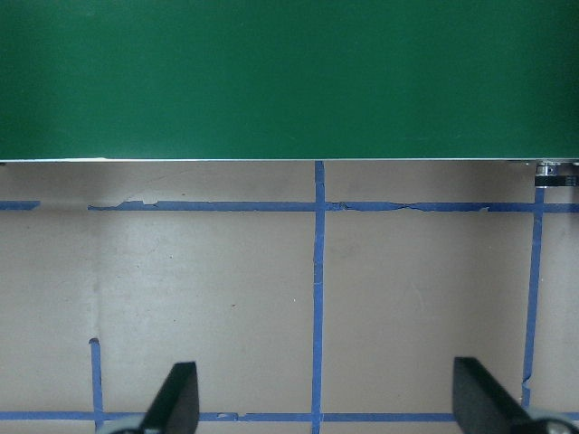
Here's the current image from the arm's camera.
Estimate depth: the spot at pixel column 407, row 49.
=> 365 mm.
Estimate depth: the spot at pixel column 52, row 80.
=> 368 mm.
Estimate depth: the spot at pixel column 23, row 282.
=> 460 mm.
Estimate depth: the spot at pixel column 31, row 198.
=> 450 mm.
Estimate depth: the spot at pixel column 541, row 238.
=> 455 mm.
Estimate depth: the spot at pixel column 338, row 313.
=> 464 mm.
